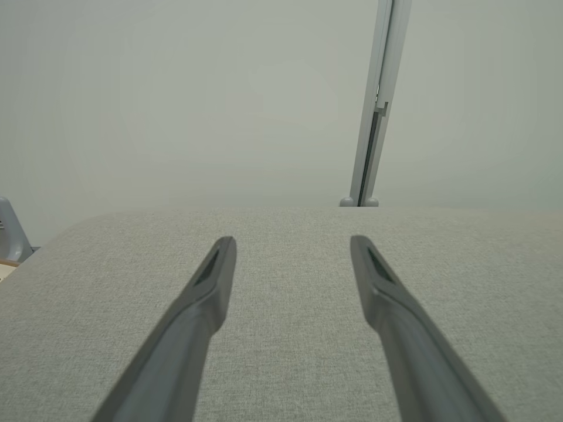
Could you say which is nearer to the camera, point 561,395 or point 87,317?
point 561,395

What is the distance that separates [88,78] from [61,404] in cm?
70.9

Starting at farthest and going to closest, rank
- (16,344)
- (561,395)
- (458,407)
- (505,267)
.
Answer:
(505,267) → (16,344) → (561,395) → (458,407)

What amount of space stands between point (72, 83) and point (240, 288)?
27.25 inches

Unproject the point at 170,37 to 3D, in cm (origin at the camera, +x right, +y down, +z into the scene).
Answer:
(-24.1, -37.9, 64.6)

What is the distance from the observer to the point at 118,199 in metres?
0.822

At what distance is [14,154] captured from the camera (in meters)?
0.753

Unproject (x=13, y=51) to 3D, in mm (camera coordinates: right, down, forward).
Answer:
(-589, -351, 646)

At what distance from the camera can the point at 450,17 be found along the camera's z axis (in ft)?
2.057

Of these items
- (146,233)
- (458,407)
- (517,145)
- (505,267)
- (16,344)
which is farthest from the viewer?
(517,145)

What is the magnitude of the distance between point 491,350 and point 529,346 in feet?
0.131

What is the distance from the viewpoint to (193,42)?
65.1 centimetres

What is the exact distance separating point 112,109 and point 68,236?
413 millimetres

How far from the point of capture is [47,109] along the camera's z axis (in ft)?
2.320

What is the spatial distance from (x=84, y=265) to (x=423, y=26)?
0.792 m

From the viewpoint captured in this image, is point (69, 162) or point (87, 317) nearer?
point (87, 317)

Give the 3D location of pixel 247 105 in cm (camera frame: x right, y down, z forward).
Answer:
(-8.2, -25.7, 71.5)

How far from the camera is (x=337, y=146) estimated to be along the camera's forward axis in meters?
0.768

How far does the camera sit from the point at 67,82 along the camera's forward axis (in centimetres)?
68.1

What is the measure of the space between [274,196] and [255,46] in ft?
1.223

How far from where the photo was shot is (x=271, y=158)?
77.8cm

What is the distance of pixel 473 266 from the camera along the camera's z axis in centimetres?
32.8

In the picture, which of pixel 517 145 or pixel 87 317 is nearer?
pixel 87 317
